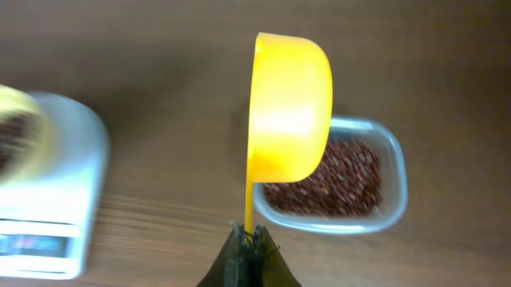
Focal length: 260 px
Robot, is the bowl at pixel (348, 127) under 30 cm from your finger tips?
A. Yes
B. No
A.
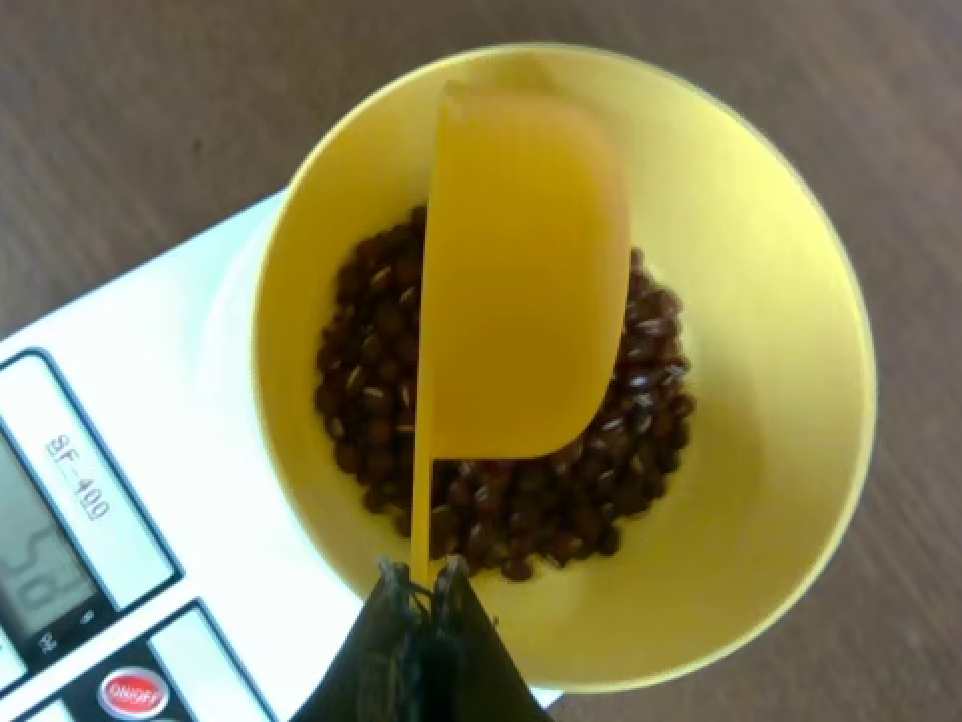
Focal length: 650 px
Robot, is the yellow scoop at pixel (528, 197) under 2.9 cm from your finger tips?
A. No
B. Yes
A.
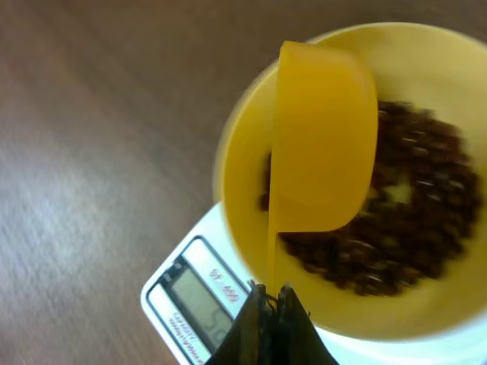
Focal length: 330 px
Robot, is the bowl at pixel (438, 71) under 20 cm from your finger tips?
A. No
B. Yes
B.
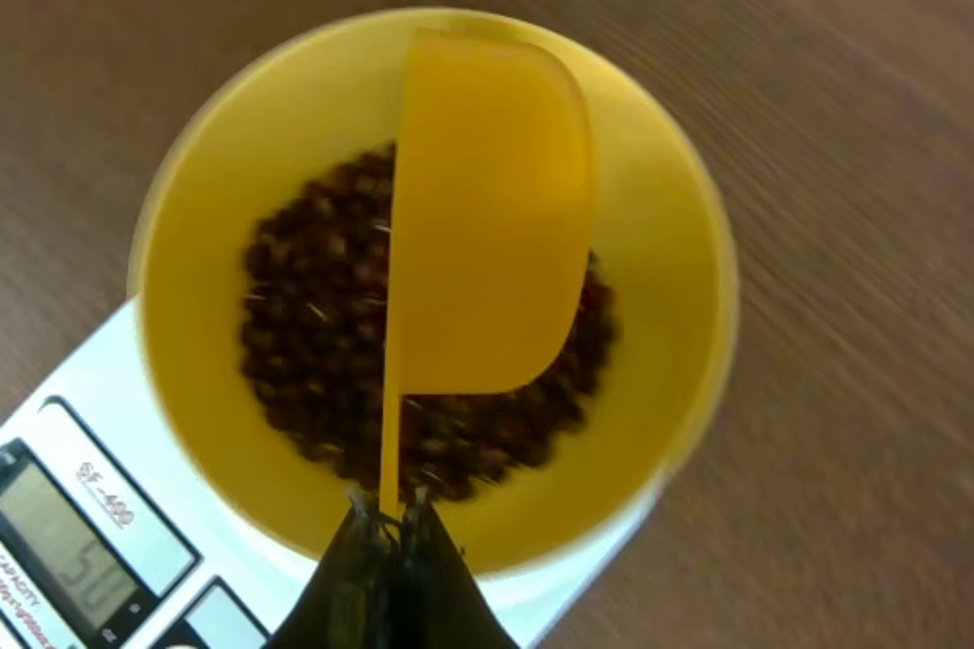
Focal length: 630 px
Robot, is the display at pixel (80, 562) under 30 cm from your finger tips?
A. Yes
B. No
A.
